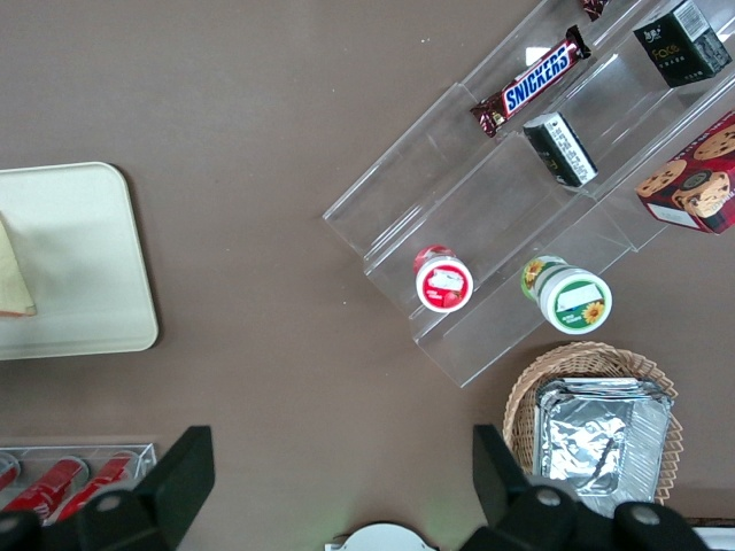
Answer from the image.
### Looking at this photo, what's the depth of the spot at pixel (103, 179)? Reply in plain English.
The distance from the camera to the spot at pixel (103, 179) is 58.1 cm.

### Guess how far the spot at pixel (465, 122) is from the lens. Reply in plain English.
The range from the camera to the spot at pixel (465, 122) is 55.6 cm.

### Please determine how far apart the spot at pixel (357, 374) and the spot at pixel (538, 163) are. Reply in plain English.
Measured point to point, the spot at pixel (357, 374) and the spot at pixel (538, 163) are 37.1 cm apart.

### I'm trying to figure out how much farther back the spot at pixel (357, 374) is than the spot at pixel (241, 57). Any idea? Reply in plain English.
Relative to the camera, the spot at pixel (357, 374) is deeper than the spot at pixel (241, 57) by 10.7 cm.

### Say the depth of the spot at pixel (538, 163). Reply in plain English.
From where the picture was taken, the spot at pixel (538, 163) is about 56.9 cm away.

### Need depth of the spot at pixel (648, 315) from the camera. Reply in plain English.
The spot at pixel (648, 315) is at a depth of 61.8 cm.

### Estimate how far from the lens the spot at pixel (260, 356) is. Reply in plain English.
The camera's distance to the spot at pixel (260, 356) comes out to 64.6 cm.

